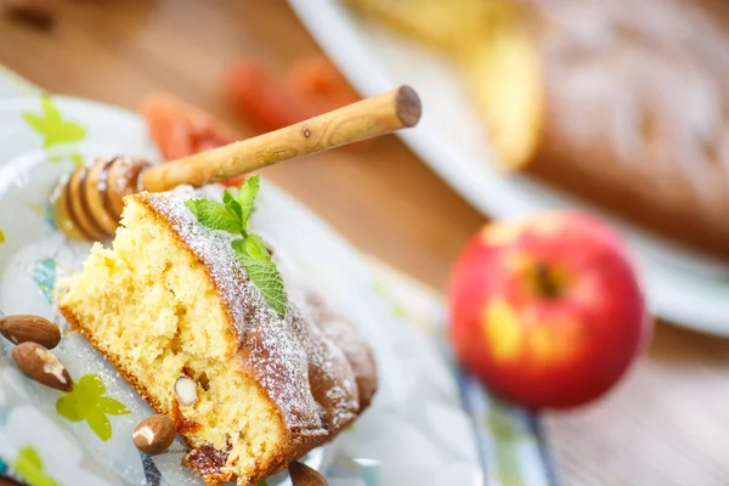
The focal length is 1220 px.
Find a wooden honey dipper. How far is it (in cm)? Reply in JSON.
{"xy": [224, 163], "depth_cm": 38.0}
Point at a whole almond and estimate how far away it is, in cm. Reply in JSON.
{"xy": [41, 366], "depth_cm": 35.1}
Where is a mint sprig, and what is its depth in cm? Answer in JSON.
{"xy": [247, 242], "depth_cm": 38.1}
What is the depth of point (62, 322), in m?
0.377
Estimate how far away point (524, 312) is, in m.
0.535
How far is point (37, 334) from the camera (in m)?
0.358
